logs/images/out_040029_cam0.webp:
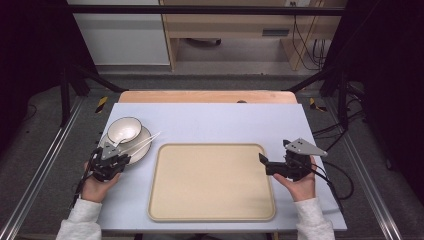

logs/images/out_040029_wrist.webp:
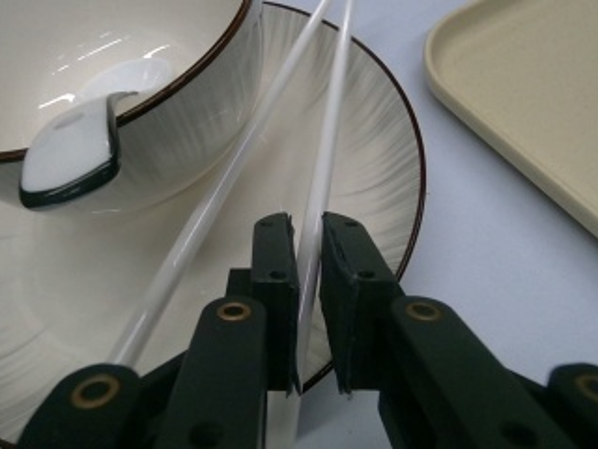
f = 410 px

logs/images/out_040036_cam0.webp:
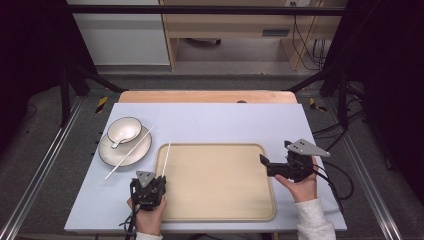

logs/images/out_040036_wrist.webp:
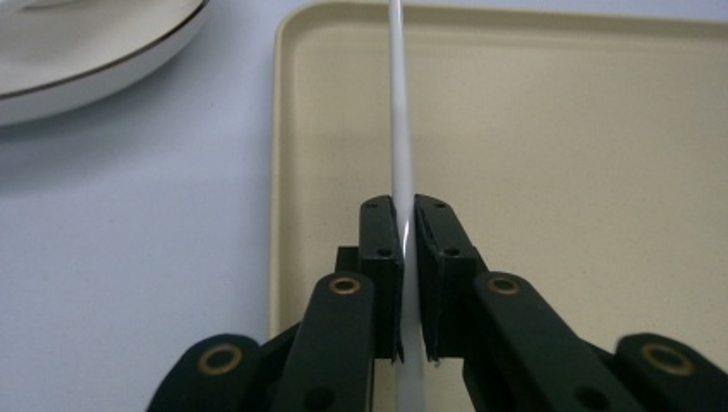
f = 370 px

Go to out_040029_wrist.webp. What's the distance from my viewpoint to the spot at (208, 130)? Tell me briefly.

Roughly 10.9 centimeters.

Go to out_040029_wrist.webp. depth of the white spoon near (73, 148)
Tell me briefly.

About 6.6 centimeters from the camera.

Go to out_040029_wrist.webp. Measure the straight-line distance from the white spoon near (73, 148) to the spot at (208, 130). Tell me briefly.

roughly 4.6 centimeters

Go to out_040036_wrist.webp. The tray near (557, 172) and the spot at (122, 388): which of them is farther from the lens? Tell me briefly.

The tray near (557, 172) is farther.

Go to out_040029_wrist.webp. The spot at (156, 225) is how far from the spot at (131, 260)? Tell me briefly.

About 1.6 centimeters.

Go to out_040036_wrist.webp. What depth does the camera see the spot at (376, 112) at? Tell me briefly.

16.4 centimeters from the camera.

